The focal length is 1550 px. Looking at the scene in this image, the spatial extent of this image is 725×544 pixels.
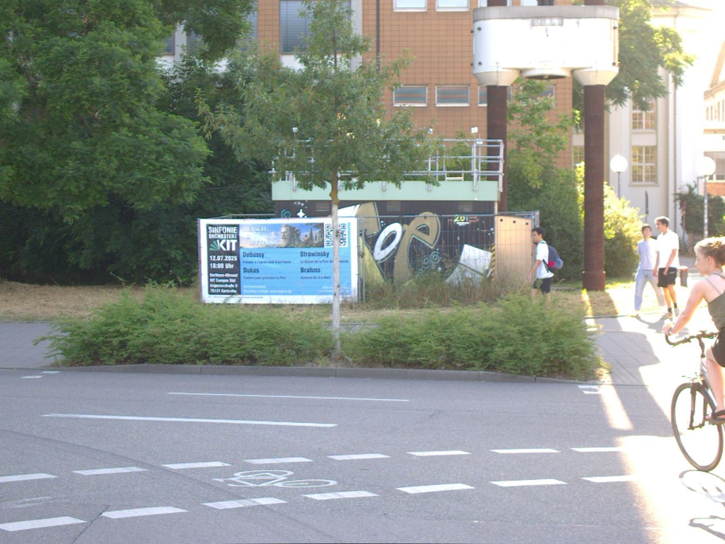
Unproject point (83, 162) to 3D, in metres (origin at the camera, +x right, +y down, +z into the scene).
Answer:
(-6.05, -2.36, 33.56)

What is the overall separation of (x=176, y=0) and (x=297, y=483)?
31551 mm

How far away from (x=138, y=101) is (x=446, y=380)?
14.9m

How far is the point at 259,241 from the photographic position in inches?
1262

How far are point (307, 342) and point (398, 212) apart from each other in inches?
428

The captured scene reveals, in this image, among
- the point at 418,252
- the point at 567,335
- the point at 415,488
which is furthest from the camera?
the point at 418,252

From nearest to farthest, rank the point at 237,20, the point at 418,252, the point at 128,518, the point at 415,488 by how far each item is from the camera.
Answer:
the point at 128,518 → the point at 415,488 → the point at 418,252 → the point at 237,20

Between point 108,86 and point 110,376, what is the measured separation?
13.1 meters

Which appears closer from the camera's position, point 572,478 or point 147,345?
point 572,478

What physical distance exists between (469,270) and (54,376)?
1235cm

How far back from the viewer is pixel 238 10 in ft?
130

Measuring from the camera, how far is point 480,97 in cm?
5976

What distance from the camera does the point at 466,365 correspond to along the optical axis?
2156 centimetres

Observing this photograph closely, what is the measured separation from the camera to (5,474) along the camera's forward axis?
11409mm

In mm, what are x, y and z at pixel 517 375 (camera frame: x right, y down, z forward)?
(2063, 1369, 20709)

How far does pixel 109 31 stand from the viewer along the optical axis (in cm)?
3381

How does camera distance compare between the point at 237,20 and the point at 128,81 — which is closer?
the point at 128,81

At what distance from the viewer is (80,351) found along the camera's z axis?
22865 millimetres

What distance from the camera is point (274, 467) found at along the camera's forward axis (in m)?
12.0

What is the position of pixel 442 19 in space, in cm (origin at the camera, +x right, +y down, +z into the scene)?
(305, -962, 5958)

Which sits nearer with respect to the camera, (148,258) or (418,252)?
(418,252)

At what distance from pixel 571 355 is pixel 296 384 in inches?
147

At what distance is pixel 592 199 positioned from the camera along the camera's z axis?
43.8m
